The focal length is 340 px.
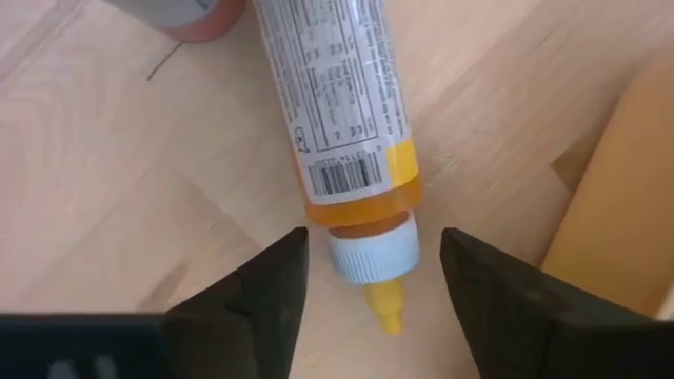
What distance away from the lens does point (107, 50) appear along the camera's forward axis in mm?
107

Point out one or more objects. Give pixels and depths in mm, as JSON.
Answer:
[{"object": "yellow-orange food coloring bottle", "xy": [342, 116], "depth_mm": 86}]

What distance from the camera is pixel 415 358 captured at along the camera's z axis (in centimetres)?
13.8

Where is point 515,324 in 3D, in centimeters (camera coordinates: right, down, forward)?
(3.7, 2.8, 6.9)

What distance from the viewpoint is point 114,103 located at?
0.362ft

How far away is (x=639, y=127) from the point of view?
10.3cm

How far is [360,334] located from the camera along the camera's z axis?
0.439 feet

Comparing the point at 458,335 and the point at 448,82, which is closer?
the point at 448,82

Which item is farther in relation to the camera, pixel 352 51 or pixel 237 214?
pixel 237 214

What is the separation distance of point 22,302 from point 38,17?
97 mm

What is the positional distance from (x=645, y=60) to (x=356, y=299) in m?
0.134

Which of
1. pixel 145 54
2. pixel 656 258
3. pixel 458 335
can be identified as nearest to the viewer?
pixel 656 258

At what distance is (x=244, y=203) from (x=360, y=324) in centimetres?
6.5

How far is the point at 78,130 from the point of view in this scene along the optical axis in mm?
111

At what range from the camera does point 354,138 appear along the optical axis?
8.7 centimetres

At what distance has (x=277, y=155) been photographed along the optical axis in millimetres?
117

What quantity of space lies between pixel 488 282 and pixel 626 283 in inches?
1.42

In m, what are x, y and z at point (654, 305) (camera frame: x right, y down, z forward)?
(0.069, 0.026, 0.074)
